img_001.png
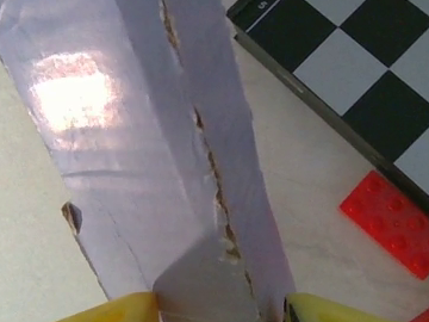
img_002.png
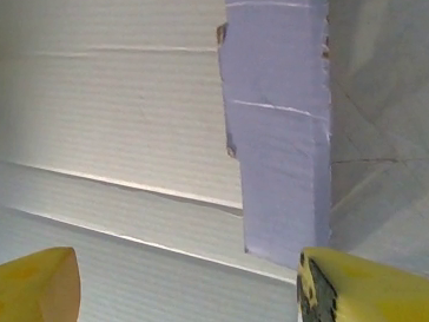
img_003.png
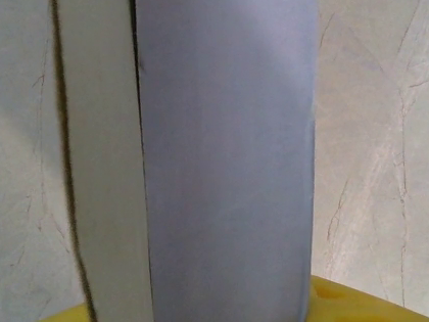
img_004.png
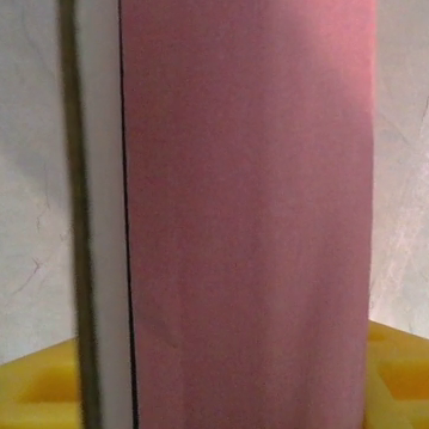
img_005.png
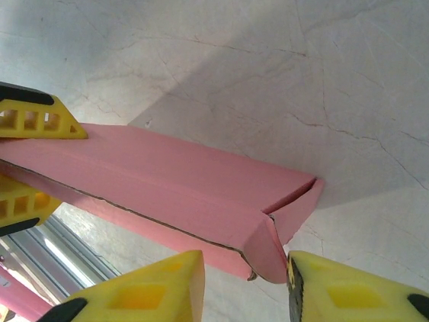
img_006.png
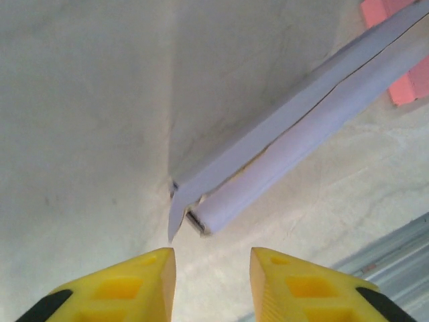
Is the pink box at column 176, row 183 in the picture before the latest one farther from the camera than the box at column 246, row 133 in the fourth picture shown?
Yes.
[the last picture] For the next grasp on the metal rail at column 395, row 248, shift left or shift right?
Right.
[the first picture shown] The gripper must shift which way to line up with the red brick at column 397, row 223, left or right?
Right.
